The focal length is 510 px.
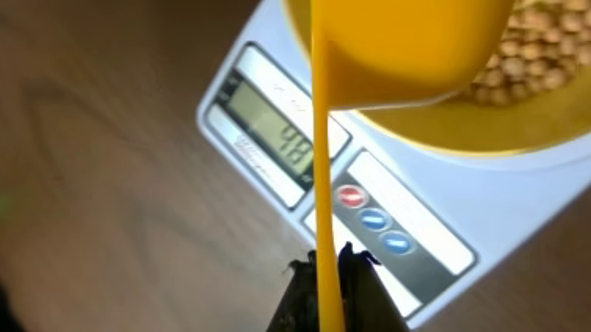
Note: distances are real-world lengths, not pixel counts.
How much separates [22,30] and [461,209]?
298 mm

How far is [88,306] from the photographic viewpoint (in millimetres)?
365

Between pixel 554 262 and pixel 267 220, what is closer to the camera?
pixel 554 262

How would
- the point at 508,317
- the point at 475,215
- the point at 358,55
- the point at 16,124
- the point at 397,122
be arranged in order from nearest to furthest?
the point at 358,55, the point at 397,122, the point at 475,215, the point at 508,317, the point at 16,124

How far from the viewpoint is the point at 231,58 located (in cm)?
24.4

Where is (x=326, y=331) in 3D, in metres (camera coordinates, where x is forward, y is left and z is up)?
(0.069, -0.004, -0.021)

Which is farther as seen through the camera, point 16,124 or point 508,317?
point 16,124

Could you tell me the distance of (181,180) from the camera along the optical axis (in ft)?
0.991

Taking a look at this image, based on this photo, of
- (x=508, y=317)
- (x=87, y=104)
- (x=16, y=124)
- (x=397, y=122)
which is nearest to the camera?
(x=397, y=122)

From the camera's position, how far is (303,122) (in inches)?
9.21

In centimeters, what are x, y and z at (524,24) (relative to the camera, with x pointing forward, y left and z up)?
(17.5, -8.2, 5.1)

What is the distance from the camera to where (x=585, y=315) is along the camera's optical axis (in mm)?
217

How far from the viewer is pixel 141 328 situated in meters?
0.346

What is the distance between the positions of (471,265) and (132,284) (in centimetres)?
22.1

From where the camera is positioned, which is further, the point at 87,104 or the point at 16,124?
the point at 16,124

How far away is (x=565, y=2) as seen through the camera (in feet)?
0.551

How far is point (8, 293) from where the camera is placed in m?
0.405

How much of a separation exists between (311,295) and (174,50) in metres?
0.232

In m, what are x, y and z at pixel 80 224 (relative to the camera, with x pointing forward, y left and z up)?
(0.350, 0.142, -0.038)

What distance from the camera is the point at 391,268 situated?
234 millimetres

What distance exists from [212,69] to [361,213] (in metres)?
0.113

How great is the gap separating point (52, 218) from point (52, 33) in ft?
0.416

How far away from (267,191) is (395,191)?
0.226 feet
